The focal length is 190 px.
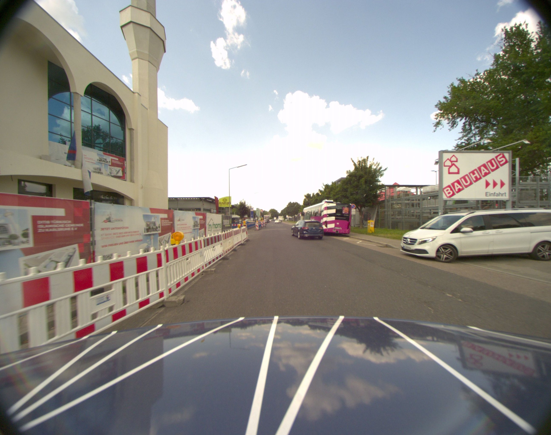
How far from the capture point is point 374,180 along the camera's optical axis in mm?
24680

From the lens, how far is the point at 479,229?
24.1 ft

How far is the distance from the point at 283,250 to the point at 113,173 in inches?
562

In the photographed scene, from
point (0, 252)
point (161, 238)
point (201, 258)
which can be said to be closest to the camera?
point (0, 252)

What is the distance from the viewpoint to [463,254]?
709 cm

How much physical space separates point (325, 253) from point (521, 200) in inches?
590

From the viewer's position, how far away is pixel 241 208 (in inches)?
1955

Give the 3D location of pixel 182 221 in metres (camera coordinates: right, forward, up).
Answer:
(-4.00, 8.24, -0.07)

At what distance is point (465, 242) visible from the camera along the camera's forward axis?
7.08 m

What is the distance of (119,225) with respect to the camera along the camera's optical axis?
4.82 m

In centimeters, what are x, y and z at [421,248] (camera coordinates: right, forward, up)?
(558, 744, -112)

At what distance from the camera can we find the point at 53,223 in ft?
11.1

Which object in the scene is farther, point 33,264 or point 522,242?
point 522,242

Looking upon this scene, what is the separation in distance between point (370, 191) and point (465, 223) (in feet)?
66.8

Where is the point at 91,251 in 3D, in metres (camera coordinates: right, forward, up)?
(-3.90, 4.08, -0.67)

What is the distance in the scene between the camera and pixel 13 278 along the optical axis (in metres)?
2.80

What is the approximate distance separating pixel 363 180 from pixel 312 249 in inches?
677

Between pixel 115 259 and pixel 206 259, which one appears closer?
pixel 115 259

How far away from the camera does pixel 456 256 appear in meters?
7.08

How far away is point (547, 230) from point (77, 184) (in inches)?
917

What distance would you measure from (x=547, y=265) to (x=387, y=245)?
607 cm

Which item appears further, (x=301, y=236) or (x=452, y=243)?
(x=301, y=236)

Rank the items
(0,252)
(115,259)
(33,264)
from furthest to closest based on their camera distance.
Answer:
(115,259), (33,264), (0,252)
